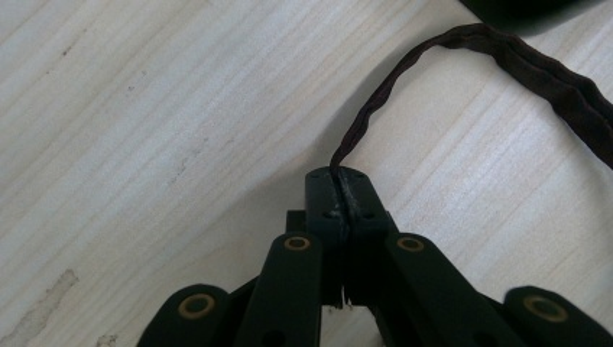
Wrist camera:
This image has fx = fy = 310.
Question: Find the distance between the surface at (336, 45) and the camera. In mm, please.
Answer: 109 mm.

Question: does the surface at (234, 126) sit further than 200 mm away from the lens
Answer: No.

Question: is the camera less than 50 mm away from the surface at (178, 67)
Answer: No.

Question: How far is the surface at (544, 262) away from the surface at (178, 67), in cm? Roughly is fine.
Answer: 15 cm.

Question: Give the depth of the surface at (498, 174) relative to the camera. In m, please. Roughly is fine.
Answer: 0.11 m.

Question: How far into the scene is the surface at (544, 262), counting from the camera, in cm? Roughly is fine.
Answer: 11 cm.

